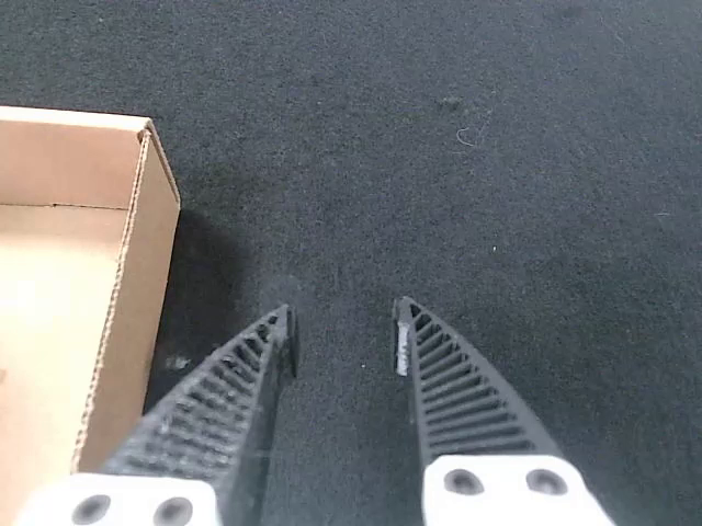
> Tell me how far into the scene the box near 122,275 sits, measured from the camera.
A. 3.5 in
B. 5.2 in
B.
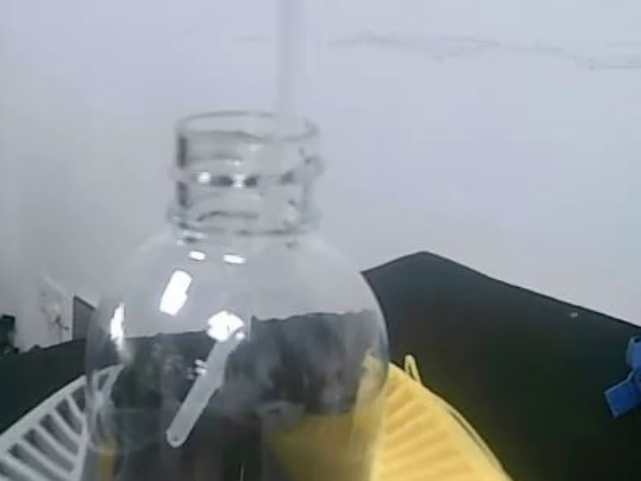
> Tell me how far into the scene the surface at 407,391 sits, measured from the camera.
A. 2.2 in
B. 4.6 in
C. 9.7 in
B.
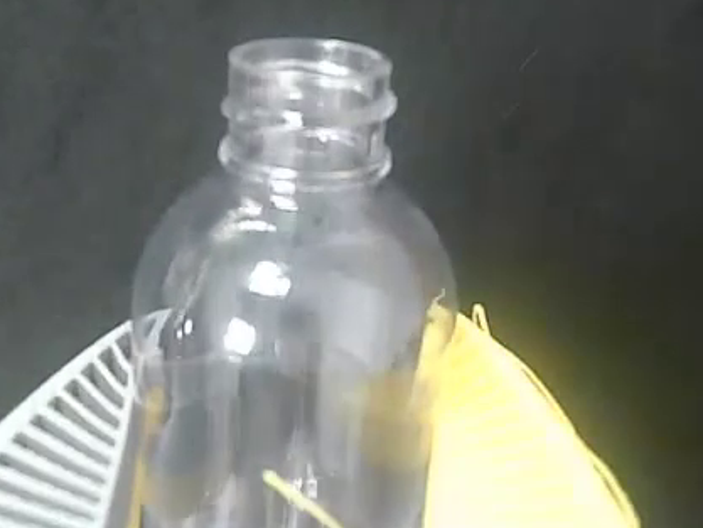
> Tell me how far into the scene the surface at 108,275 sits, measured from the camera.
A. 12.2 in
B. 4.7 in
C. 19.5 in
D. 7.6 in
D.
